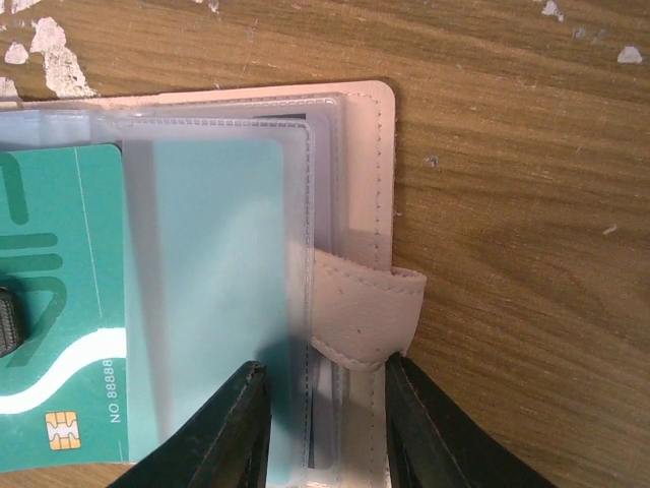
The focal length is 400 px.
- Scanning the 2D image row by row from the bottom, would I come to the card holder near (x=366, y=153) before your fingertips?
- No.
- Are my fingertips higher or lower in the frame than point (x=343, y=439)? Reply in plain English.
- The fingertips are higher in the frame.
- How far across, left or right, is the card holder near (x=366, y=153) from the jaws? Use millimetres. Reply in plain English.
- 8 mm to the right, more or less.
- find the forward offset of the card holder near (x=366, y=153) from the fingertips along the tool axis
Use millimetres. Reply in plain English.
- Close to 17 mm.
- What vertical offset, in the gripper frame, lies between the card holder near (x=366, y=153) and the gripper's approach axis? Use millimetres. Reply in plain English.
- Roughly 51 mm up.
